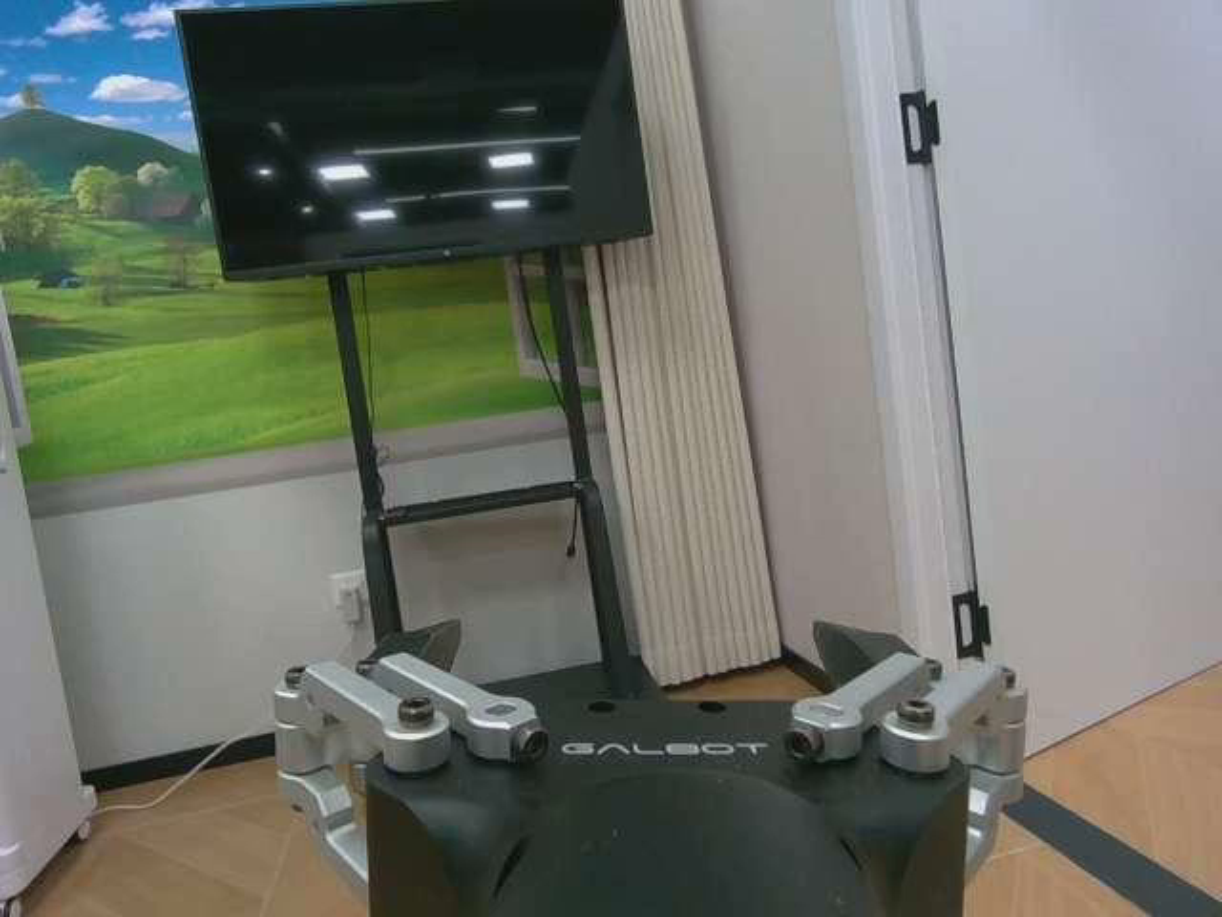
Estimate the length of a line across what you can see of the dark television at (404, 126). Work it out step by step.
Real size: about 95.7 cm
Opposite edges: (200, 148), (635, 102)
Size in pixels = sqrt((635 - 200)^2 + (148 - 102)^2) = 437 px
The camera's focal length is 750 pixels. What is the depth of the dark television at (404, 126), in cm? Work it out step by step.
Distance from the camera = focal length * real size / size in pixels = 750 * 95.7 / 437 = 164.2 cm
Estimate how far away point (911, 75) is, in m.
1.335
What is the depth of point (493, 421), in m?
1.979
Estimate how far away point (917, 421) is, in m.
1.369
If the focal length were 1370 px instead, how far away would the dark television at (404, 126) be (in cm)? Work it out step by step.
Distance from the camera = focal length * real size / size in pixels = 1370 * 95.7 / 437 = 300.0 cm
